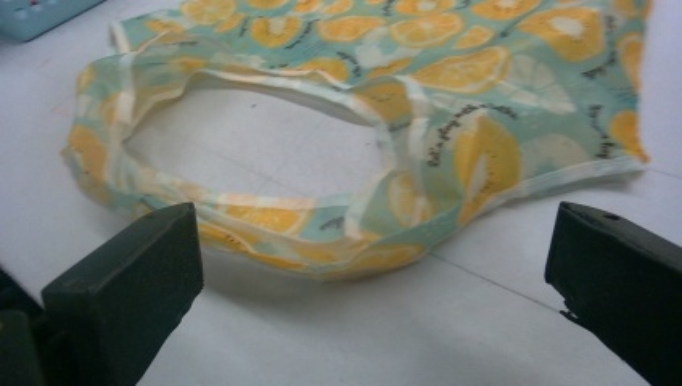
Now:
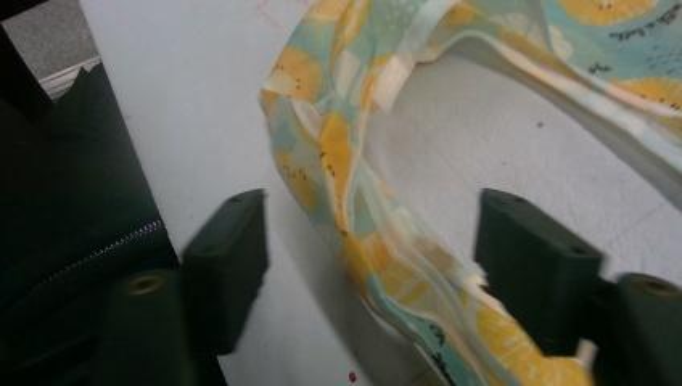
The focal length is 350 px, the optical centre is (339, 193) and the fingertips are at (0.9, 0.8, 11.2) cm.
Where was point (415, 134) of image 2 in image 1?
[177, 139]
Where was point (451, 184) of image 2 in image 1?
[202, 156]
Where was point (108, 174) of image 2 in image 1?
out of view
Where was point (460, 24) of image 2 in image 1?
[187, 69]
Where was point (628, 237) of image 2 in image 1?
[309, 140]
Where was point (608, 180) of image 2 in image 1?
[295, 118]
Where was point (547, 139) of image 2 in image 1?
[258, 111]
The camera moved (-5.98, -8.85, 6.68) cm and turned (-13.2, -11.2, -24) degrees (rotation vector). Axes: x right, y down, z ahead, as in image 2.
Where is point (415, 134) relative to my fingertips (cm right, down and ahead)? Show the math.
Same point in image 1: (177, 139)
Lens distortion: small
With the camera's turn undone = (177, 139) rotated by (13.2, 11.2, 24) degrees = (295, 10)
Shift in y = 10 − 134 = -124 px
Pixels from centre = 10 − 193 = -183 px
Depth = (focal length × move down − pixels from centre × move ahead) ÷ shift = (350 × (-8.85) − (-183) × 6.68) ÷ (-124) = (-3097.5 − (-1222.44)) ÷ (-124) = -1875.06 ÷ (-124) = 15.1 cm
Right of the camera = (x − centre x) × depth ÷ focal length = (415 − 339) × 15.1 ÷ 350 = 3.3 cm
Down from the camera = (y − centre y) × depth ÷ focal length = (134 − 193) × 15.1 ÷ 350 = -2.5 cm
Offset = (right, down, depth) − fingertips = (3.3, -2.5, 15.1) − (0.9, 0.8, 11.2) = (2.4, -3.3, 3.9) cm
Would the fingertips close on that exact spot? no
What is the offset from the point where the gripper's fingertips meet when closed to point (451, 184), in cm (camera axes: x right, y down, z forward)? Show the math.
Same point in image 1: (202, 156)
Lens distortion: small
With the camera's turn undone = (202, 156) rotated by (13.2, 11.2, 24) degrees = (312, 36)
Shift in y = 36 − 184 = -148 px
Pixels from centre = 36 − 193 = -157 px
Depth = (focal length × move down − pixels from centre × move ahead) ÷ shift = (350 × (-8.85) − (-157) × 6.68) ÷ (-148) = (-3097.5 − (-1048.76)) ÷ (-148) = -2048.74 ÷ (-148) = 13.8 cm
Right of the camera = (x − centre x) × depth ÷ focal length = (451 − 339) × 13.8 ÷ 350 = 4.4 cm
Down from the camera = (y − centre y) × depth ÷ focal length = (184 − 193) × 13.8 ÷ 350 = -0.4 cm
Offset = (right, down, depth) − fingertips = (4.4, -0.4, 13.8) − (0.9, 0.8, 11.2) = (3.5, -1.2, 2.6) cm
Would the fingertips close on that exact spot? no
